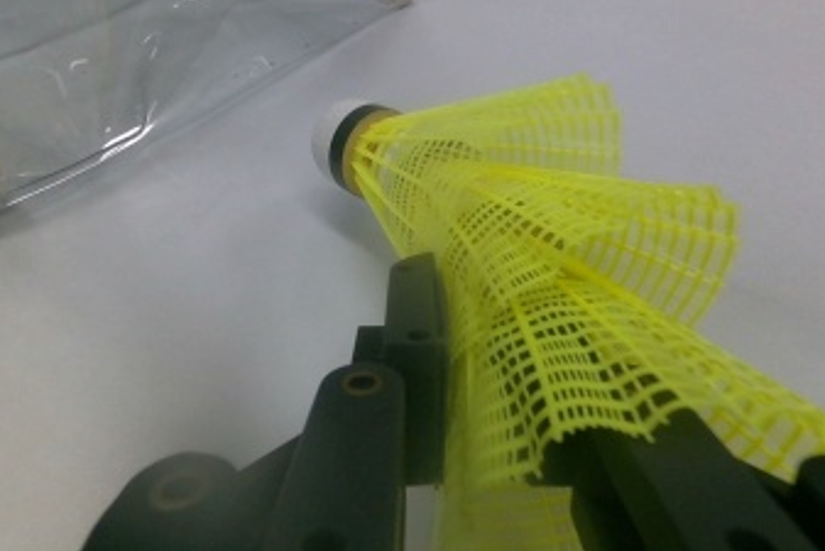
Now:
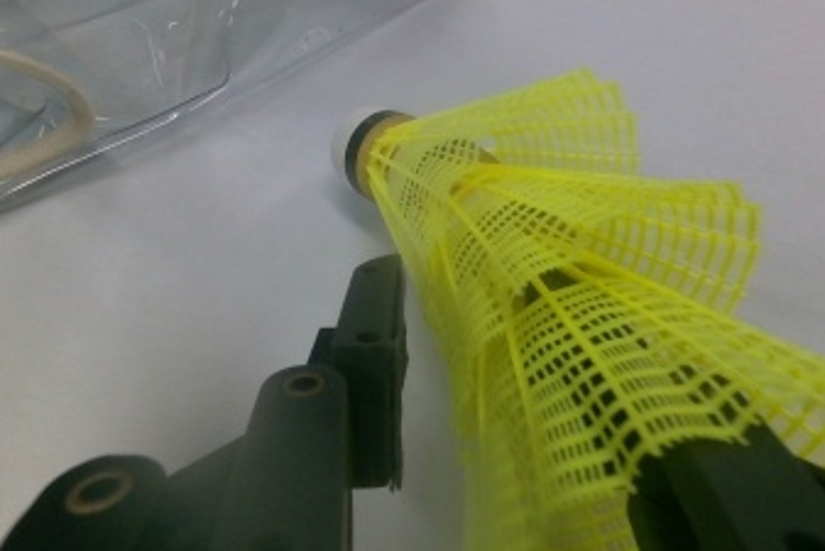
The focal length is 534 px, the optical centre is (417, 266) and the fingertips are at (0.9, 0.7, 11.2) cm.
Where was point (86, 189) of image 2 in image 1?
out of view
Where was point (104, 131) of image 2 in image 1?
[14, 183]
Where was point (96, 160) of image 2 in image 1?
[7, 213]
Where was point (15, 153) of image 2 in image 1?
out of view
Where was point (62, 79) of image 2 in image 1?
out of view
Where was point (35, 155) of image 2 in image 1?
out of view
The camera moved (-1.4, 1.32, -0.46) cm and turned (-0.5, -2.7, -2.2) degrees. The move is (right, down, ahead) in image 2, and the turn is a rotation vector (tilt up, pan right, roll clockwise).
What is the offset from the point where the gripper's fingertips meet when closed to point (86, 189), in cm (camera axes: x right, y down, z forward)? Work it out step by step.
Same point in image 1: out of view, so can't triangulate
Estimated depth ≈ 18.0 cm
Right of the camera = (x - centre x) · depth / focal length = (86 - 417) · 18.0 / 534 = -11.2 cm
Down from the camera = (y - centre y) · depth / focal length = (189 - 266) · 18.0 / 534 = -2.6 cm
Offset = (right, down, depth) - fingertips = (-11.2, -2.6, 18.0) - (0.9, 0.7, 11.2) = (-12.1, -3.3, 6.8) cm
Between the fingers? no
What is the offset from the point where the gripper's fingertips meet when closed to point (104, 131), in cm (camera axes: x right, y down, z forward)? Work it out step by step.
Same point in image 1: (14, 183)
Lens distortion: small
Corrected for the turn = (14, 183) rotated by (0.5, 2.7, 2.2) degrees = (55, 167)
Shift in x = 55 - 104 = -49 px
Pixels from centre = 55 - 417 = -362 px
Depth = (focal length · move right - pixels from centre · move ahead) / shift = (534 · (-1.4) - (-362) · (-0.46)) / (-49) = (-747.6 - 166.52) / (-49) = -914.12 / (-49) = 18.7 cm
Right of the camera ≈ -11.1 cm
Down from the camera ≈ -4.8 cm
Offset = (right, down, depth) - fingertips = (-11.1, -4.8, 18.7) - (0.9, 0.7, 11.2) = (-12.0, -5.5, 7.5) cm
Between the fingers? no
